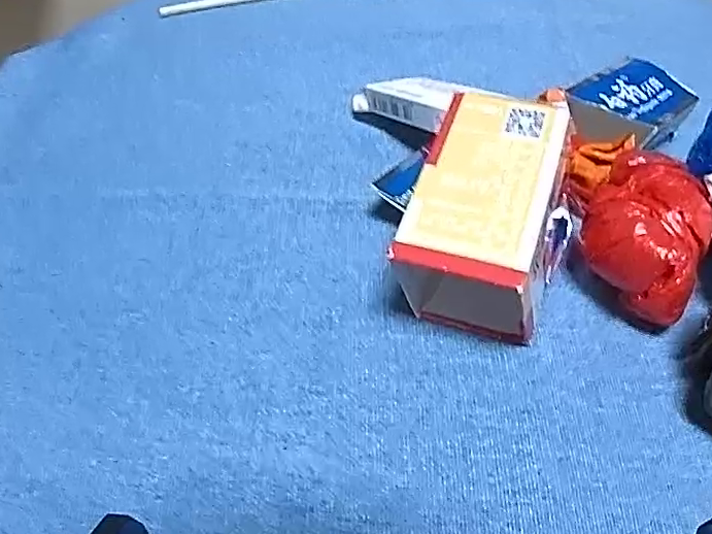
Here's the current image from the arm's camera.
In an unaltered print of this photo, which half, left or right, should you tell a friend to check for the box at (x=472, y=238)? Format: JSON Answer: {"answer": "right"}
To hold on to the box at (x=472, y=238) with a single half-width crop, which side should I cut away, right or left? Format: JSON Answer: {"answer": "left"}
